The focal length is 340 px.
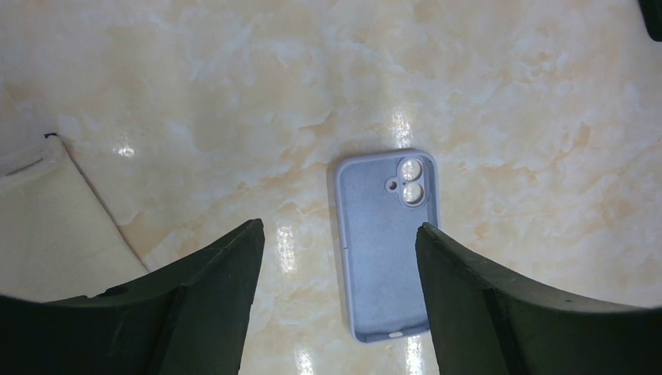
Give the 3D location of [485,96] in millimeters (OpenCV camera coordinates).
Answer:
(112, -68, 252)

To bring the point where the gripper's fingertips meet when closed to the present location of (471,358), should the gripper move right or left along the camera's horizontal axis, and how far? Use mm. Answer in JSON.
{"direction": "right", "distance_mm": 35}

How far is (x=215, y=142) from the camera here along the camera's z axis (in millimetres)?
227

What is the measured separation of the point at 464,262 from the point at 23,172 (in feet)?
0.74

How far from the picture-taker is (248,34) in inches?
8.51

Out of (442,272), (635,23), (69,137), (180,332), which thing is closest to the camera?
(180,332)

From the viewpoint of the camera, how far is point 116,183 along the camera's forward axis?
222mm

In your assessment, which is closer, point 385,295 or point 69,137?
point 69,137

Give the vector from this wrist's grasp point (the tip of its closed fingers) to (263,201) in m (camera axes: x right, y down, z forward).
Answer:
(-0.052, -0.010, 0.092)

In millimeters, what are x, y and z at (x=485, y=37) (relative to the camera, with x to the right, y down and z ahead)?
(108, -109, 242)

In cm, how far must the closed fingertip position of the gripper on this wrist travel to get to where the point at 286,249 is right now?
11.3

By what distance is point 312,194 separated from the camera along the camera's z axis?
24.7 centimetres

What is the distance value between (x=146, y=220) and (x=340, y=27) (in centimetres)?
18.6

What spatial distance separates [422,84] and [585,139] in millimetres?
151

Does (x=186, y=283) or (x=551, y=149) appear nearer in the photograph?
(x=186, y=283)

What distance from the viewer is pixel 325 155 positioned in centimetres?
24.2

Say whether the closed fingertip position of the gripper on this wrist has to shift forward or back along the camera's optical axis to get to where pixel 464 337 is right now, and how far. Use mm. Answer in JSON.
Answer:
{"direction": "back", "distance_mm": 59}

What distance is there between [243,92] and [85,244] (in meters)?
0.14

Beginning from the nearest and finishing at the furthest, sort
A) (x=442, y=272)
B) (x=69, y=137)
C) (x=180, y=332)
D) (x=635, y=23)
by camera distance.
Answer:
(x=180, y=332) → (x=442, y=272) → (x=69, y=137) → (x=635, y=23)

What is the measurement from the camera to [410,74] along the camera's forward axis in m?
0.24

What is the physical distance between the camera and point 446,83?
9.64 inches

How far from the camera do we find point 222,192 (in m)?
0.23

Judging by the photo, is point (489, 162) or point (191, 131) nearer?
point (191, 131)

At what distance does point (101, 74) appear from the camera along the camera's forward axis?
0.21 meters

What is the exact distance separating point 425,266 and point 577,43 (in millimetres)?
240

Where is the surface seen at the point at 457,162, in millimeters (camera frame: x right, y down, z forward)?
(93, -20, 260)

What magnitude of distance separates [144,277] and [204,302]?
17 mm
